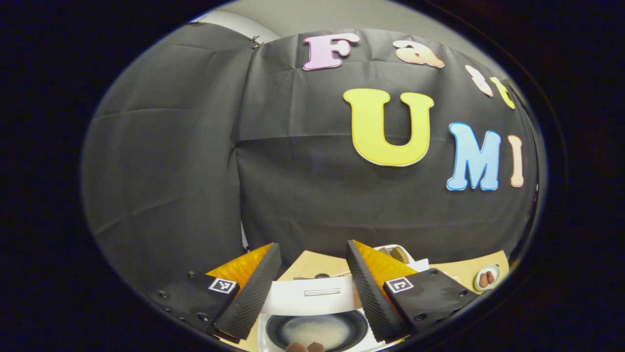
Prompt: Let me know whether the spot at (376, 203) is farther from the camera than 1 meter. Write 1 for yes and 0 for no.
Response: 0

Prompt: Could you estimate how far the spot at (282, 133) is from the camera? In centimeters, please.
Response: about 64.3 centimeters

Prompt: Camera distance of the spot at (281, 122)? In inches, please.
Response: about 25.1 inches

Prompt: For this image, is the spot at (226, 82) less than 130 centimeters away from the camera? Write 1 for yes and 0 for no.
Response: 1

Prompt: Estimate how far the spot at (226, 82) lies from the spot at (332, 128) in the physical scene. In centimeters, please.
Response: about 63.3 centimeters

